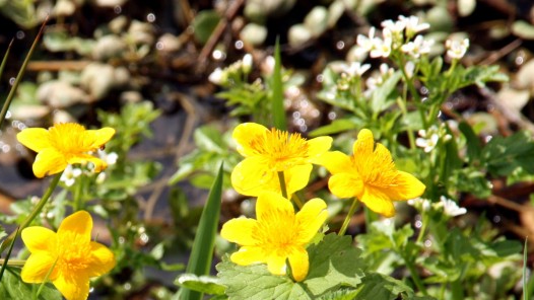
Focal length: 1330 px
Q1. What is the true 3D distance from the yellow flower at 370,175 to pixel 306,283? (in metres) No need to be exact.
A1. around 0.05 m

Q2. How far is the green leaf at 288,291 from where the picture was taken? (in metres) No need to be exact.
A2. around 0.53 m

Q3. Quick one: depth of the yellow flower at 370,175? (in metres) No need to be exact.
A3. around 0.53 m

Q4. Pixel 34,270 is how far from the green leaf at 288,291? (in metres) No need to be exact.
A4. around 0.10 m

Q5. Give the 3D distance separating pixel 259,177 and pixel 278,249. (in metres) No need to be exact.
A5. around 0.03 m

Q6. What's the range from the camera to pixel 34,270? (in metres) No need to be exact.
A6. around 0.53 m

